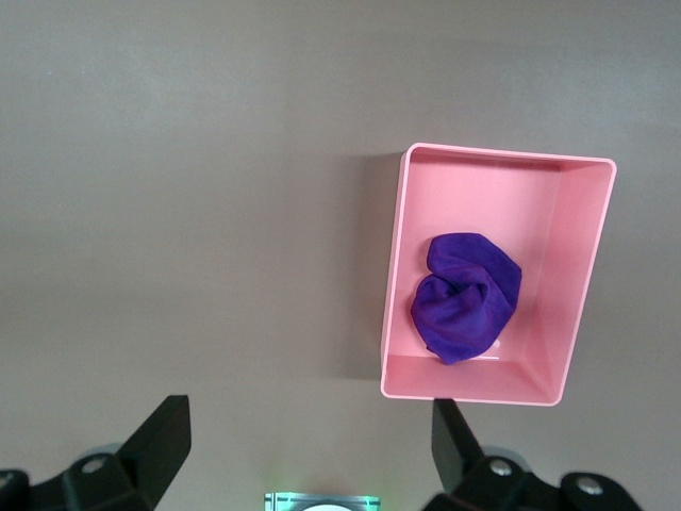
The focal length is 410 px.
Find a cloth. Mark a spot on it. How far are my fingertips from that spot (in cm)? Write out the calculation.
Where the fingertips would meet: pixel (316, 407), depth ≈ 16.4 cm
Cloth: pixel (466, 296), depth ≈ 55.4 cm
Forward = object depth − fingertip depth = 55.4 − 16.4 = 39.0 cm
Right of the fingertips ≈ 17.7 cm
Down from the fingertips ≈ -0.7 cm
Total distance = √(forward² + right² + down²) = √(39.0² + 17.7² + (-0.7)²) = 42.8 cm
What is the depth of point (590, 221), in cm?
49.2
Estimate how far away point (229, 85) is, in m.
0.527
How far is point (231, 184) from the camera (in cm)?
55.9
